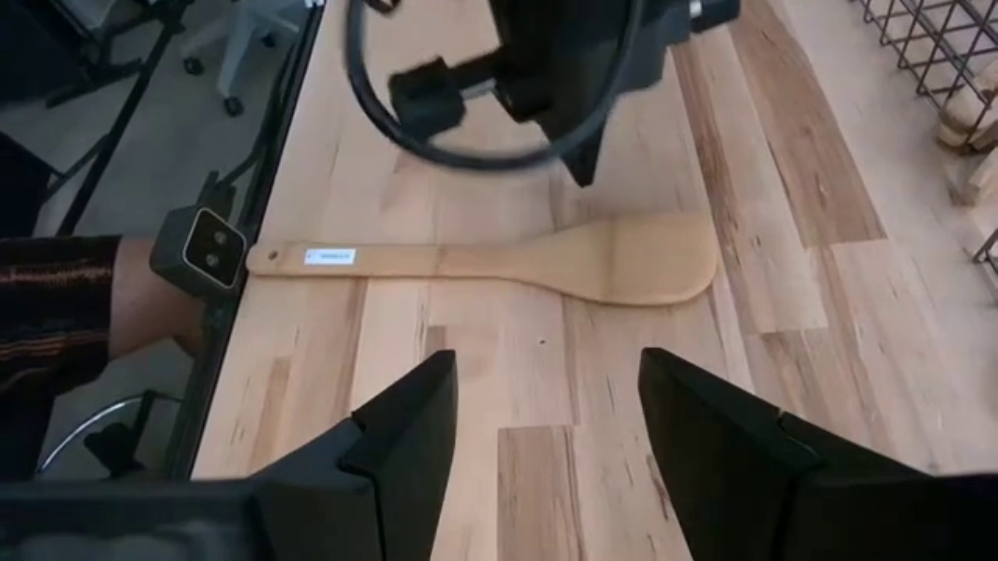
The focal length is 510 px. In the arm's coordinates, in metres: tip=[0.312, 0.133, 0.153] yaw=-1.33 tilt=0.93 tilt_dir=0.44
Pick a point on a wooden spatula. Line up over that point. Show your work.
Wooden spatula: pixel (515, 259)
Where the gripper would land: (615, 487)
Offset right in the image ≈ -0.047 m
Offset up in the image ≈ 0.135 m
Image right, in the arm's axes = (cos(yaw), sin(yaw)) = (cos(-1.33), sin(-1.33)) = (0.238, -0.971)
Image up, in the arm's axes = (-sin(yaw), cos(yaw)) = (0.971, 0.238)
Move = offset right × image right + offset up × image up = -0.047 × (0.238, -0.971) + 0.135 × (0.971, 0.238) = (0.120, 0.078) m
New position = tip + move = (0.312, 0.133) + (0.120, 0.078) = (0.432, 0.211) m
Length of the move = √(0.120² + 0.078²) = 0.143 m
Lined up before the move (within 0.02 m)? 0.143 ≥ 0.02, so no
